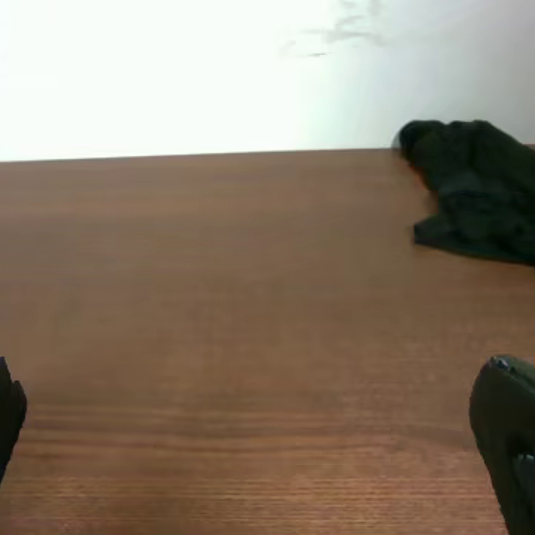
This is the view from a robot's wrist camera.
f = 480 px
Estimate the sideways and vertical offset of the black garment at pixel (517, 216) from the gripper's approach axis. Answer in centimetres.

25 cm right and 7 cm down

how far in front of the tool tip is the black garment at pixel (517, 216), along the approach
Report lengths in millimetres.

Roughly 347 mm

